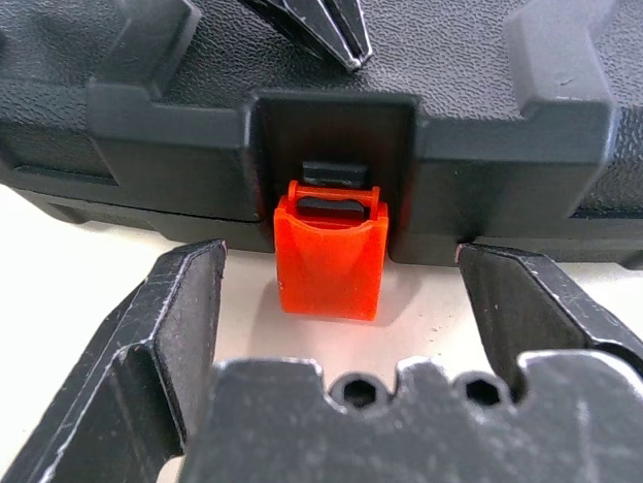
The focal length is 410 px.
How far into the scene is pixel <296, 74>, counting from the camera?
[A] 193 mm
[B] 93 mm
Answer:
B
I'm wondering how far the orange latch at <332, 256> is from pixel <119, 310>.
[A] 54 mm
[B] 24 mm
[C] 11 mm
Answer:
A
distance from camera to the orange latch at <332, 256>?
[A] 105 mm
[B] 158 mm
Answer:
A
